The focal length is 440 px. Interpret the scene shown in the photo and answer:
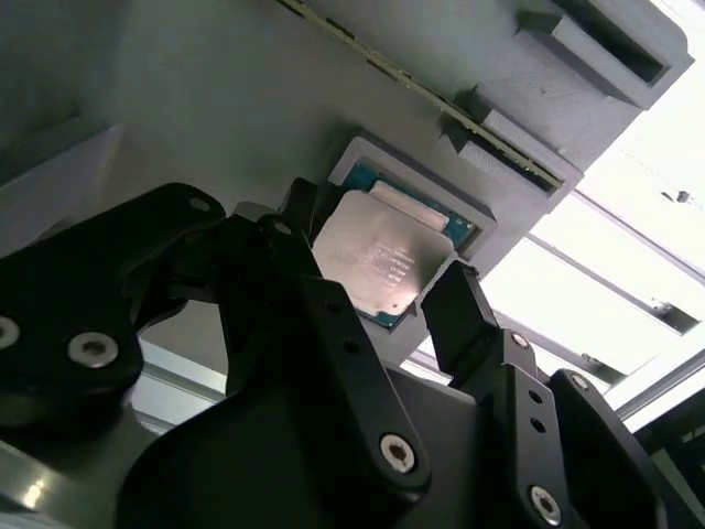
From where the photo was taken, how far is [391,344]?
0.633ft

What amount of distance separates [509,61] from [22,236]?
151mm

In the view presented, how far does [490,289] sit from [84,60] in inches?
6.61

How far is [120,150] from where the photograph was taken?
0.150 metres

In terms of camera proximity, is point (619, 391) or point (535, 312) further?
point (619, 391)

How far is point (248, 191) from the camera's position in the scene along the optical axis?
15.7 centimetres

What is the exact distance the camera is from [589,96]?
135 millimetres

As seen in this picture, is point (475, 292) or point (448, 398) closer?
point (448, 398)

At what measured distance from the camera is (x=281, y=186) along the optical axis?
155mm

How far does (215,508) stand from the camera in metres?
0.053

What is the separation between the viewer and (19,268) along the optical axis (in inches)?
2.60

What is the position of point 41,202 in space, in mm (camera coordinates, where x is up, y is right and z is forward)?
(17, -89, 123)

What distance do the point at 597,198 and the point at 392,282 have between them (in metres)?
0.083

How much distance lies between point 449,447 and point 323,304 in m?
0.034

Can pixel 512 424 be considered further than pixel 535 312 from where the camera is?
No

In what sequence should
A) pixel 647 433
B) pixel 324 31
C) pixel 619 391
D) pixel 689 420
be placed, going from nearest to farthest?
pixel 324 31 → pixel 619 391 → pixel 689 420 → pixel 647 433

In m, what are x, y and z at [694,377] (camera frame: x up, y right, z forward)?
(-0.055, 0.164, 0.205)

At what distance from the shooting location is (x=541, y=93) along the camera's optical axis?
0.135m

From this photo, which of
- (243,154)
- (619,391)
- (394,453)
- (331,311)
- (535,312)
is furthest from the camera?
(619,391)

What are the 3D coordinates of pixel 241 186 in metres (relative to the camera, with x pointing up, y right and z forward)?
(0.027, -0.039, 0.156)

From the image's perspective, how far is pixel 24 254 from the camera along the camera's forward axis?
69 mm

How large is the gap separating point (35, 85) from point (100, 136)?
0.026m

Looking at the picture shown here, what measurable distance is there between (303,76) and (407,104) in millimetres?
34
